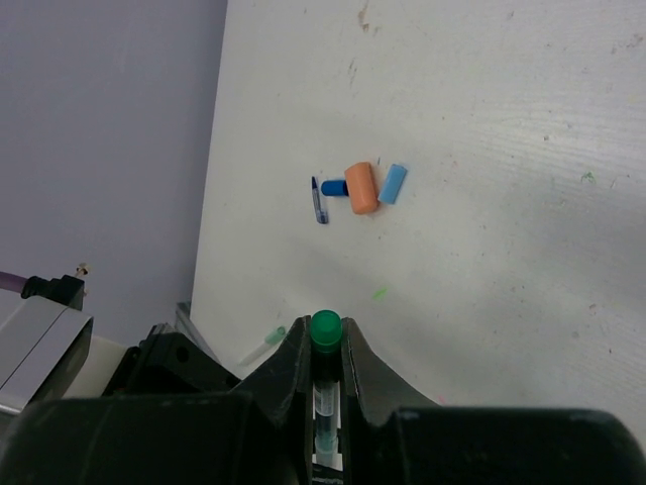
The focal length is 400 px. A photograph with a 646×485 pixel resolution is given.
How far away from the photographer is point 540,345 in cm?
23.4

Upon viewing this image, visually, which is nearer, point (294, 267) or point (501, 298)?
point (501, 298)

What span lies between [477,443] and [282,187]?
1.406 ft

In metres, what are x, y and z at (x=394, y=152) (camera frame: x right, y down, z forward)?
(0.051, -0.077, 0.318)

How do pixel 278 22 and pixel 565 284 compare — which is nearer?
pixel 565 284

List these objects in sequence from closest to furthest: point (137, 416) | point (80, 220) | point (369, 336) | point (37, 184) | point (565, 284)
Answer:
1. point (137, 416)
2. point (565, 284)
3. point (369, 336)
4. point (37, 184)
5. point (80, 220)

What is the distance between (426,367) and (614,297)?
13.7cm

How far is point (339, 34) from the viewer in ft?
1.196

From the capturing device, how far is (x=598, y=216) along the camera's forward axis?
20.9 cm

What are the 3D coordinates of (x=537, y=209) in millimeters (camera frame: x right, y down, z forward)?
(122, -23, 233)

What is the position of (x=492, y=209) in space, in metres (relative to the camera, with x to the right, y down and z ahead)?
(0.104, -0.025, 0.255)

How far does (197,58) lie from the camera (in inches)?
22.80

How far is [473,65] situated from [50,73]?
504 mm

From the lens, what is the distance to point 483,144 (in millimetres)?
258

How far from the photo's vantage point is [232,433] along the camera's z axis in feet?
0.109

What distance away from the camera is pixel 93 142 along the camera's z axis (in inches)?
21.29

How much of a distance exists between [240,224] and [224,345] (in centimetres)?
18.4

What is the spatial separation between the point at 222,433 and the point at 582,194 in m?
0.238

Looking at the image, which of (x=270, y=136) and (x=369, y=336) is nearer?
(x=369, y=336)

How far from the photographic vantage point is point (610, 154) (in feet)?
0.669

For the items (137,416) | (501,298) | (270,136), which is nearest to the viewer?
(137,416)

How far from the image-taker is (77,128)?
0.524 metres

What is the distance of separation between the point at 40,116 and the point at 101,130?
68 mm
